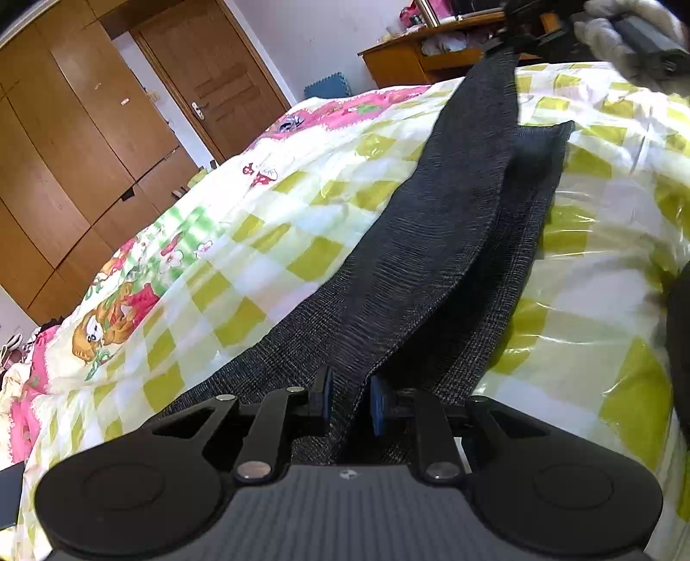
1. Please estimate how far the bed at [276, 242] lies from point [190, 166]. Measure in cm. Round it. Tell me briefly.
roughly 207 cm
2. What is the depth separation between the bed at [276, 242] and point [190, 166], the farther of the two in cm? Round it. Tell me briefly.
About 157 cm.
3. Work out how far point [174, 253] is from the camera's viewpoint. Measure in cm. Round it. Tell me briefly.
That's 58 cm.
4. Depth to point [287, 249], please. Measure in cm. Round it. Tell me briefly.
I'd say 39 cm.
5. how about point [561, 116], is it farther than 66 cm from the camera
Nope
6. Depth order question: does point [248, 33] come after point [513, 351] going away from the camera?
Yep
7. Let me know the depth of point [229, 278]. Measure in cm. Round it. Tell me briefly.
I'd say 41 cm.
